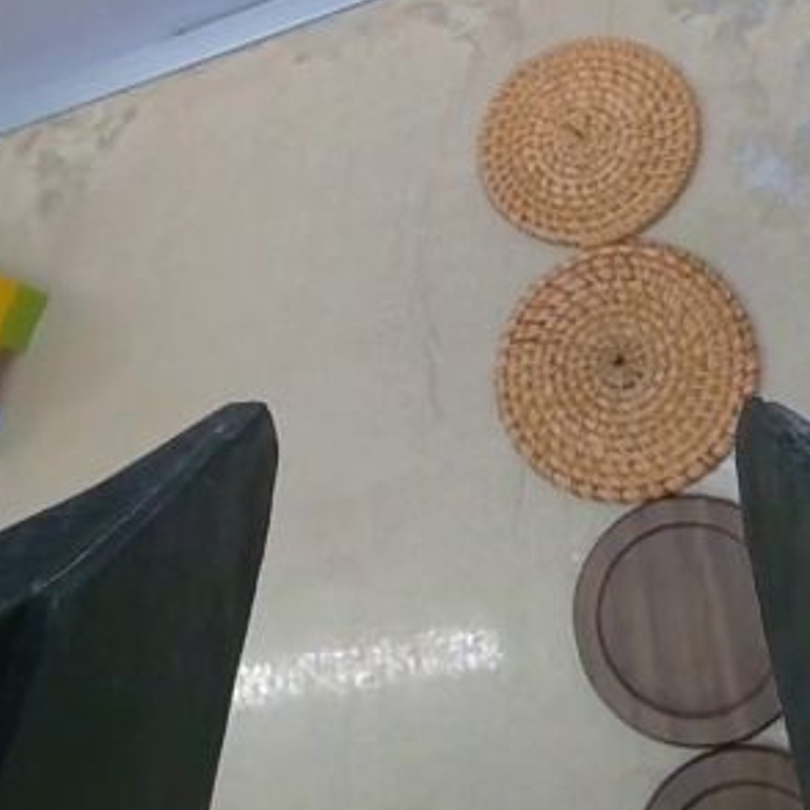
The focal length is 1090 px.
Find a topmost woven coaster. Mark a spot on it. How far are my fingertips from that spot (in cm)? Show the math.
Where the fingertips would meet: at (499, 425), depth ≈ 14.9 cm
Topmost woven coaster: at (588, 141), depth ≈ 47.5 cm
Forward = object depth − fingertip depth = 47.5 − 14.9 = 32.6 cm
Right of the fingertips ≈ 3.6 cm
Down from the fingertips ≈ -8.5 cm
Straight-line distance = √(forward² + right² + down²) = √(32.6² + 3.6² + (-8.5)²) = 33.9 cm
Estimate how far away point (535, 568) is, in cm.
43.0
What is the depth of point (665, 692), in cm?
39.5
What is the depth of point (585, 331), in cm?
44.9
